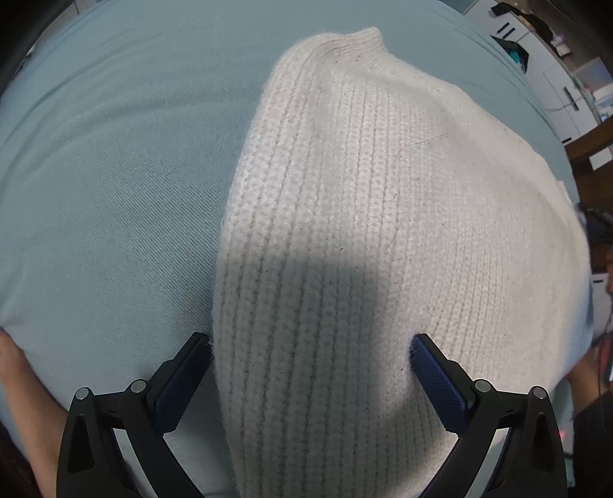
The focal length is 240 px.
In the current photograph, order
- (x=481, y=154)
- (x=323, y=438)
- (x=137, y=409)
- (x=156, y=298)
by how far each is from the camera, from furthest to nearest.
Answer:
(x=481, y=154)
(x=156, y=298)
(x=323, y=438)
(x=137, y=409)

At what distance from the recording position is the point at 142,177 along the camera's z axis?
0.10 meters

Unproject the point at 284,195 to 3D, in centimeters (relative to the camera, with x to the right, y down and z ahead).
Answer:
(-1.1, -3.0, 10.0)

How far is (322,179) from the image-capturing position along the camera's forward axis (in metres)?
0.11

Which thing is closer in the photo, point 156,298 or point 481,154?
point 156,298

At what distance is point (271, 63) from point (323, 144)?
0.10 meters

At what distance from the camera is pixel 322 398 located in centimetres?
8.6

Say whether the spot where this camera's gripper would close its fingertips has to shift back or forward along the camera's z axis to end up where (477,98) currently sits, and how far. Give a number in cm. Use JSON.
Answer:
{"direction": "forward", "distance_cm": 5.5}

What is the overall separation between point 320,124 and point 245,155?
1.83 inches

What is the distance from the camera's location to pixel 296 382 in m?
0.09

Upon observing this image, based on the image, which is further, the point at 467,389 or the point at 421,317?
the point at 421,317

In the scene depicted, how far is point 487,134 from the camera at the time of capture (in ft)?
0.55

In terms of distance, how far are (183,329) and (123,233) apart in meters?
0.06

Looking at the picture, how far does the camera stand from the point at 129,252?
0.332 ft

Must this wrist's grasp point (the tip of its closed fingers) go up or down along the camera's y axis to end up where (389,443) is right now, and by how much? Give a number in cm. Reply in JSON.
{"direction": "down", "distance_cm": 5.4}

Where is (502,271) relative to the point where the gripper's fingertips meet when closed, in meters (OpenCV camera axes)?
(0.144, -0.029, 0.002)

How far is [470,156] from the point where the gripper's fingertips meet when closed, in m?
0.19

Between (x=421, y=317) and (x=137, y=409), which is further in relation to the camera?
(x=421, y=317)

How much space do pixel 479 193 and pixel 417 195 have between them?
7.4cm

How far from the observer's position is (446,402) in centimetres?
6.6

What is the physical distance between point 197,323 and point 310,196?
0.08 metres

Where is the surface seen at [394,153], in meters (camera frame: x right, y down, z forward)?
(0.051, -0.067, 0.126)

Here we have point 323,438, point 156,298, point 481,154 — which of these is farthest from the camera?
point 481,154

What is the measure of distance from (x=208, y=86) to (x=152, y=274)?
12.9cm

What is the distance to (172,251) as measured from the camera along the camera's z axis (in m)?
0.11

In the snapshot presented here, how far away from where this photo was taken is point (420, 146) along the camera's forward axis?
0.441 ft

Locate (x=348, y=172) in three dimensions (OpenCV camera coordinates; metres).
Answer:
(0.020, -0.047, 0.114)
